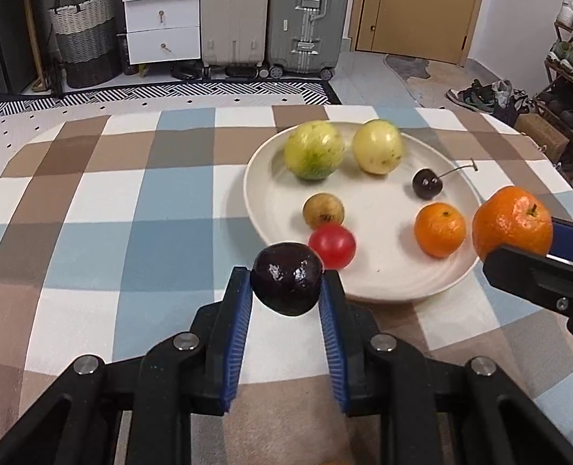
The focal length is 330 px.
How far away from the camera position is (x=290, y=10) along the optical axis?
157.1 centimetres

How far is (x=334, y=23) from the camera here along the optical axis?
166.5 centimetres

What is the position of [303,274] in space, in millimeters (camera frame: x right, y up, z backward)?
(6, -16, -127)

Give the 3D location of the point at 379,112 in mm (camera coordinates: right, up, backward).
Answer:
(152, 193, -504)

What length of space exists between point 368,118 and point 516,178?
0.848 ft

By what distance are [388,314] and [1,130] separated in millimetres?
2252

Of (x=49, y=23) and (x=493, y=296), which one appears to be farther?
(x=49, y=23)

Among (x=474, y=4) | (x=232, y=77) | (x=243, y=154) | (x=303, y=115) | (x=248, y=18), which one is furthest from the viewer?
(x=474, y=4)

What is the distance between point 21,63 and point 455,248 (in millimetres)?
2832

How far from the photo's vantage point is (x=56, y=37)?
149.8 centimetres

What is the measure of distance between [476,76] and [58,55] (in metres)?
3.62

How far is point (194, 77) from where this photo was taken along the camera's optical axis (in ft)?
5.90

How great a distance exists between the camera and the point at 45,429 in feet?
0.16

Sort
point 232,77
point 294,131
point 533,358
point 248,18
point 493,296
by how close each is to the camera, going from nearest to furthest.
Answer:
point 533,358
point 493,296
point 294,131
point 248,18
point 232,77

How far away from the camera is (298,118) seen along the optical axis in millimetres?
469

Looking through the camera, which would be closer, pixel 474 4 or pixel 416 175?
pixel 416 175

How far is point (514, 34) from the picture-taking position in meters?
2.03

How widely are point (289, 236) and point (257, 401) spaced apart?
15.6 cm

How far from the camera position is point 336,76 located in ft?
6.78

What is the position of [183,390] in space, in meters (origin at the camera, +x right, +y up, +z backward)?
(-0.024, -0.038, -0.069)

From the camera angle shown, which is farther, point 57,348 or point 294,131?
point 294,131

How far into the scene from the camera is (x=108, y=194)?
338 millimetres

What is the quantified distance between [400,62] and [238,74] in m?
1.51
